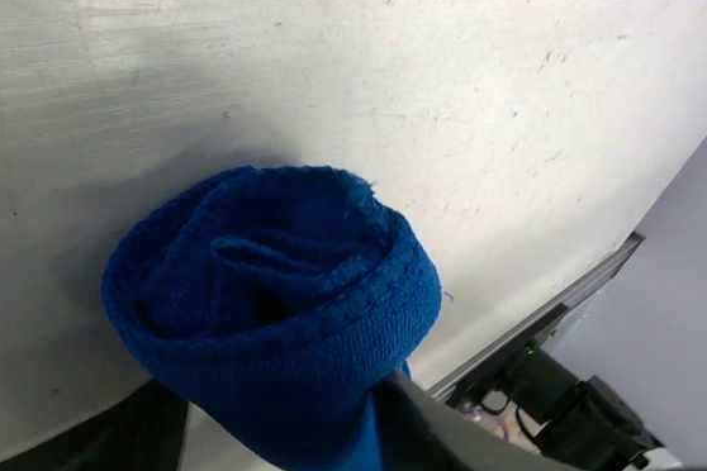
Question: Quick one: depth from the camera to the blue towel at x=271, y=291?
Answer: 0.097 meters

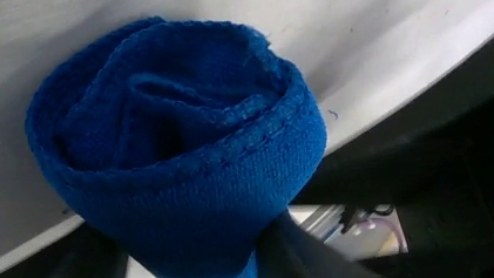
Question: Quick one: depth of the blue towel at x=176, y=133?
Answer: 0.101 meters

